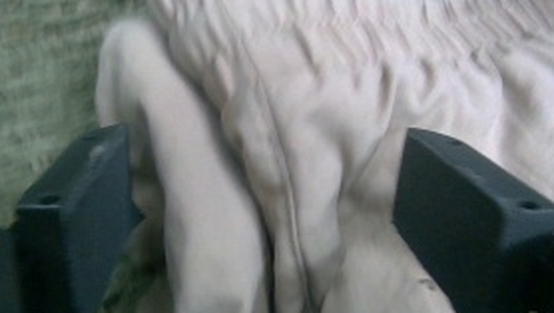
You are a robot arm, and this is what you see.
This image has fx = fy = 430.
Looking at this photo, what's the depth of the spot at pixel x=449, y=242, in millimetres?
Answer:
82 mm
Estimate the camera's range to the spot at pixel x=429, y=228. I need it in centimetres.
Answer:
8.7 cm
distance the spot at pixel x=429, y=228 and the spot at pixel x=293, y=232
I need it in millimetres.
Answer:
26 mm
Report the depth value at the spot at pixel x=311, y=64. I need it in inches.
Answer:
4.0 in
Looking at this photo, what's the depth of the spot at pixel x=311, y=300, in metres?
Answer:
0.095 m
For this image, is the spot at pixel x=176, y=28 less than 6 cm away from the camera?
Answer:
no
